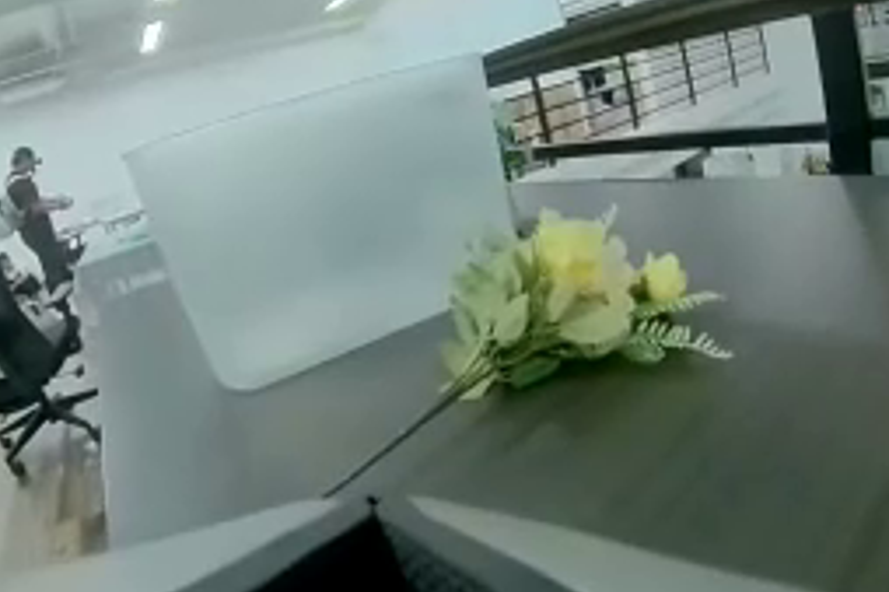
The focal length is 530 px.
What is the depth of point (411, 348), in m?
0.45
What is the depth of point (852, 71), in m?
0.53
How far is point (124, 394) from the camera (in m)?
0.53
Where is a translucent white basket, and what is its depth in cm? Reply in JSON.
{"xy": [306, 208], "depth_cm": 44.3}
